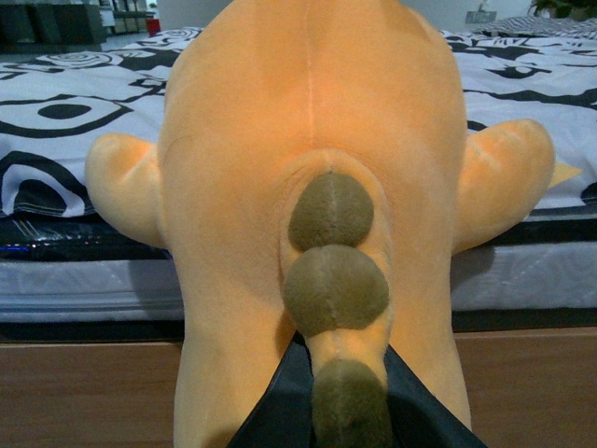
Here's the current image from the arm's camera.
**Question:** What's the 3D distance the orange-yellow plush toy @ 308,140 to the spot at pixel 336,55?
**Answer:** Looks like 28 mm.

**Question:** what depth is the orange-yellow plush toy @ 308,140 at
**Answer:** Maybe 91 mm.

**Question:** From the camera's point of view, is the spot at pixel 394,161 or the spot at pixel 481,279 farther away?
**Answer:** The spot at pixel 481,279 sits farther back.

